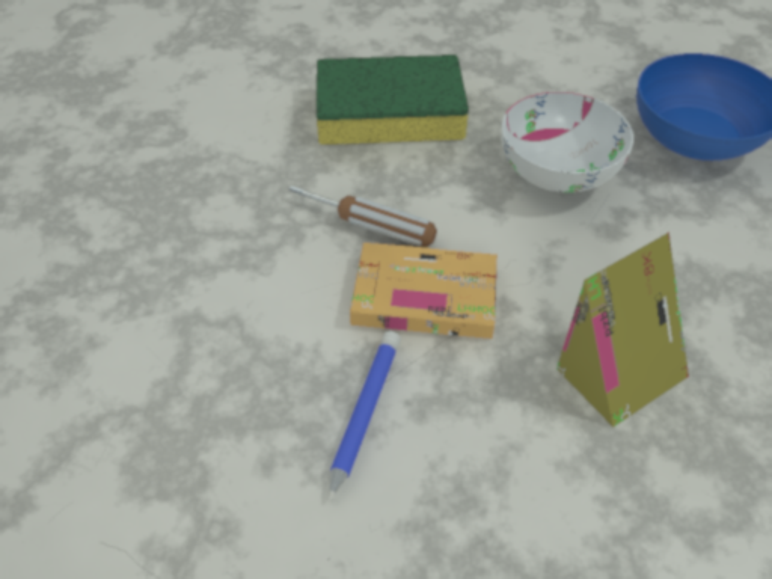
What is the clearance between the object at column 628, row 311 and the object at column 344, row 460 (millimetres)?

about 83 mm

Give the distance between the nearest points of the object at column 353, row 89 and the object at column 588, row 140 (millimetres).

about 27 mm

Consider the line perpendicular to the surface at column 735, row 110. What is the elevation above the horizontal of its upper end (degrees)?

about 46 deg

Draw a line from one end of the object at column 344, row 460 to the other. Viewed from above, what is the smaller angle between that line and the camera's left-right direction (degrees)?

about 72 deg

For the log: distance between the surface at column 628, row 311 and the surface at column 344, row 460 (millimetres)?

about 152 mm

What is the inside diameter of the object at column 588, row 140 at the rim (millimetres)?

about 80 mm

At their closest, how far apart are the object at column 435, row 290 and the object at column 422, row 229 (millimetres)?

about 7 mm

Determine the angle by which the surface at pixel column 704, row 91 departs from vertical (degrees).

about 40 deg

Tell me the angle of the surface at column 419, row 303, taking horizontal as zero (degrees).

about 0 deg

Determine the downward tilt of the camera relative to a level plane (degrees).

about 50 deg

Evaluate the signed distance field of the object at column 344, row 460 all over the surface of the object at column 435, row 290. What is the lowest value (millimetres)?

about 7 mm

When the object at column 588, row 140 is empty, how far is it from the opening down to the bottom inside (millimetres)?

about 32 mm

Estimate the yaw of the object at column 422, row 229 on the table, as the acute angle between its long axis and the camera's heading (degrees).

about 64 deg

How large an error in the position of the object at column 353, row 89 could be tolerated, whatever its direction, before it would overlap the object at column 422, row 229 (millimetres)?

about 53 mm

